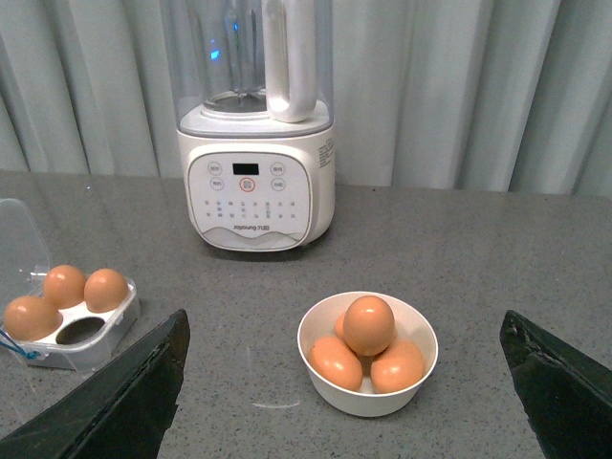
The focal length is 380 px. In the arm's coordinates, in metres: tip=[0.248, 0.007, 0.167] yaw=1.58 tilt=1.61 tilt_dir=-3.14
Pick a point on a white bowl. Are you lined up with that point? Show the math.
White bowl: pixel (368, 398)
Going straight down, the gripper lands: below the image
Error right in the image ~ 0.033 m
Error up in the image ~ 0.115 m
Image right, in the arm's axes = (cos(yaw), sin(yaw)) = (cos(1.58), sin(1.58)) = (-0.009, 1.000)
Image up, in the arm's axes = (-sin(yaw), cos(yaw)) = (-1.000, -0.009)
Move = error right * image right + error up * image up = 0.033 * (-0.009, 1.000) + 0.115 * (-1.000, -0.009) = (-0.115, 0.032) m
Target = tip + move = (0.248, 0.007) + (-0.115, 0.032) = (0.133, 0.039) m
Distance to move = sqrt((-0.115)**2 + 0.032**2) = 0.119 m
Lined up (within 0.02 m)? 0.119 >= 0.02, so no
